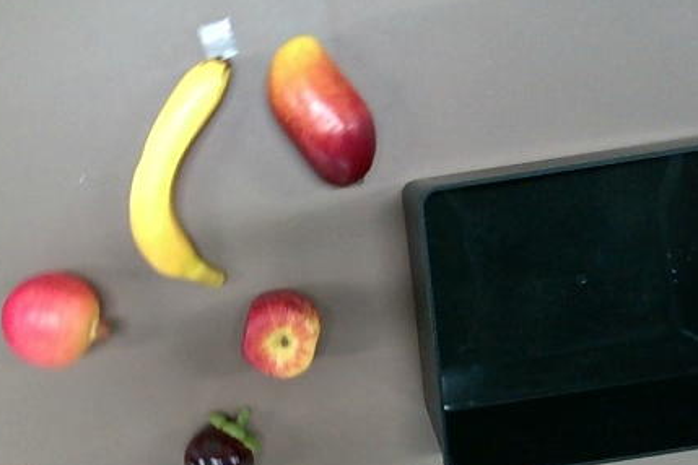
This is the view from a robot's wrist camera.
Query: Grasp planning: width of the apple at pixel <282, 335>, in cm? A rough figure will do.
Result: 6 cm
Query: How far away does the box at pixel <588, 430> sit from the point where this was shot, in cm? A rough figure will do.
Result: 53 cm
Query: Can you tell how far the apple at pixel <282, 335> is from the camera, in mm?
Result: 504 mm
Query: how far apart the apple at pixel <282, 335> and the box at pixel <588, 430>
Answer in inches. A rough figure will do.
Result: 11 in
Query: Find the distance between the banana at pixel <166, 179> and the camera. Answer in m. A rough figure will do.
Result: 0.50 m
